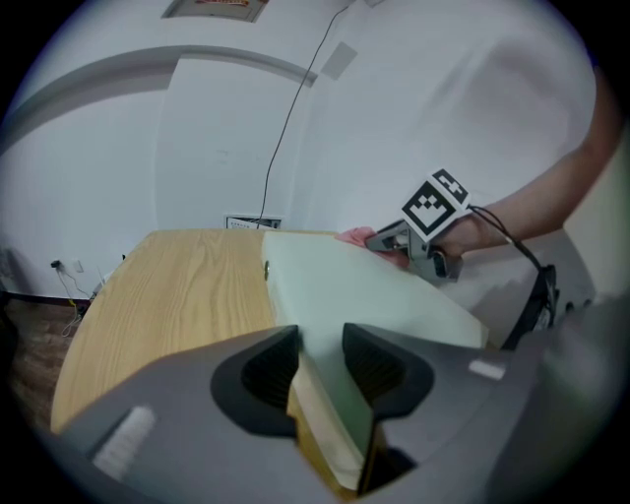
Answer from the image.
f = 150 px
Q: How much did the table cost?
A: I can't tell the table's price from a photo.
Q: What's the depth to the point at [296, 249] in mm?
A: About 191 mm
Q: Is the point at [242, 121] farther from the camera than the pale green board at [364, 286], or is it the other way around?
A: The point at [242, 121]
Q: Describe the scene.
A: A gripper with dark fingers reaches over a wooden table, where a flat, pale green sheet or board is lying. On the right, a person's arm reaches in, holding a device with a black-and-white marker cube. A pale wall with a dark cable running down it is in the background.
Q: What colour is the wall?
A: The wall is white.
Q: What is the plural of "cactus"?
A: The plural of "cactus" is "cacti" or "cactuses".
